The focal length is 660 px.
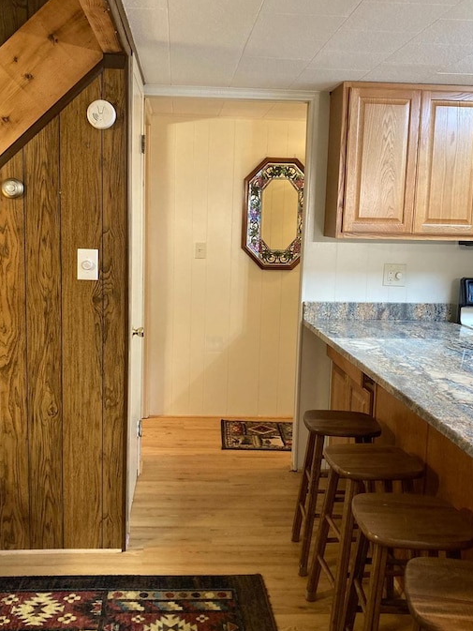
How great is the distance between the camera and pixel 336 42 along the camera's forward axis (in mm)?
2554

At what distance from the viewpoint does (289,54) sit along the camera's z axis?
2754 mm

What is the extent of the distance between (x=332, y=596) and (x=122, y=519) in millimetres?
920

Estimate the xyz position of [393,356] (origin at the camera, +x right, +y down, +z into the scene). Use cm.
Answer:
(62, 16, 262)

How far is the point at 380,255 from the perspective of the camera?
3665 millimetres

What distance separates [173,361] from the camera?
4.77 m

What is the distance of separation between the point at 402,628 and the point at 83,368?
5.13 feet

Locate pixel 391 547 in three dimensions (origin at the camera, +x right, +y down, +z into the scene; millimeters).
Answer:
(408, 608, 1743)

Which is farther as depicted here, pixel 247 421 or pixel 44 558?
pixel 247 421

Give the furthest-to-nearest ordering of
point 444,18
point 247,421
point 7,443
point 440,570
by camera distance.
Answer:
point 247,421 > point 7,443 > point 444,18 > point 440,570

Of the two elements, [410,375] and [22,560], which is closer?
[410,375]

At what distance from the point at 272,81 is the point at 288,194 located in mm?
1457

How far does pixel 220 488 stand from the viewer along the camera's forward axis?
3.55 m

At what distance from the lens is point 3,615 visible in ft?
7.69

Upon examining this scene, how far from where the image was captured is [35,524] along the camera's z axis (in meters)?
2.78

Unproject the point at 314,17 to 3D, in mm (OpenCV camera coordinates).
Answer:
(263, -1010, 2239)

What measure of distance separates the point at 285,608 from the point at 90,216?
1692 millimetres

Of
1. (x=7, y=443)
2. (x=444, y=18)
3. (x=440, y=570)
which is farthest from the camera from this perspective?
(x=7, y=443)

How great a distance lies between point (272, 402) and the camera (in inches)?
192

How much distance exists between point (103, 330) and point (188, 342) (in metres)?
2.08

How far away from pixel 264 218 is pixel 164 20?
7.94 feet

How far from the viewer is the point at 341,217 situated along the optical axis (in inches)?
131

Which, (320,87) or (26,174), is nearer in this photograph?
(26,174)
